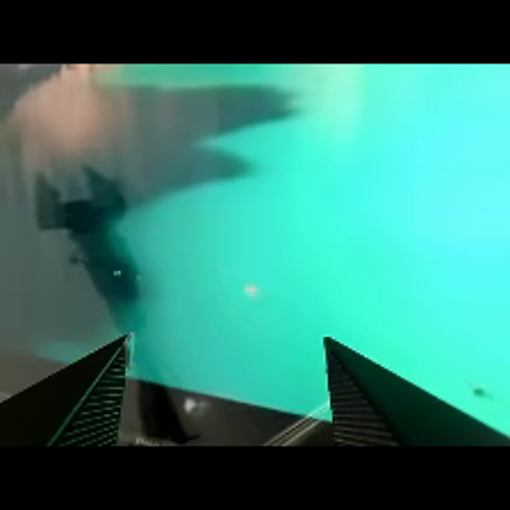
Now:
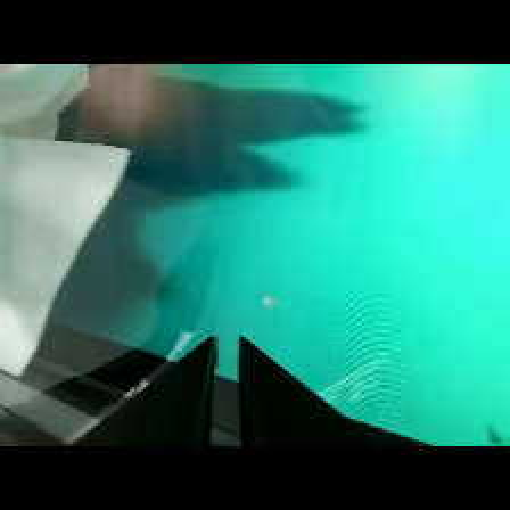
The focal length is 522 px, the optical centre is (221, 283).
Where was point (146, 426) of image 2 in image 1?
on the gripper
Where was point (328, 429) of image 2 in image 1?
on the gripper
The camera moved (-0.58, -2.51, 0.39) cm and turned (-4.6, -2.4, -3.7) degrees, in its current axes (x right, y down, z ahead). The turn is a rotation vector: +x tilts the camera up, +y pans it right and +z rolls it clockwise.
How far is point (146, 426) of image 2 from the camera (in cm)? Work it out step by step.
Match in image 1: it moves with the camera, so can't triangulate
Estimated depth ≈ 13.0 cm
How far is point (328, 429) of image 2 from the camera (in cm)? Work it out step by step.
Match in image 1: it moves with the camera, so can't triangulate
Estimated depth ≈ 12.8 cm
